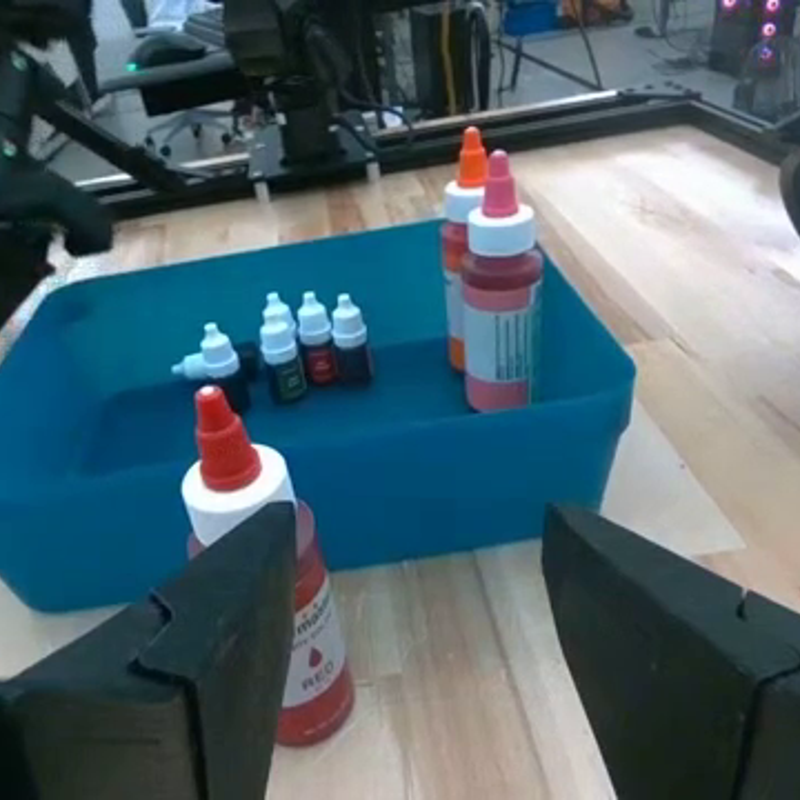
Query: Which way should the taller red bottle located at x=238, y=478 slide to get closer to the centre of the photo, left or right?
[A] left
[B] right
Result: [B] right
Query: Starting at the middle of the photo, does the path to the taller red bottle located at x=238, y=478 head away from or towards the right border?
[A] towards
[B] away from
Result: [B] away from
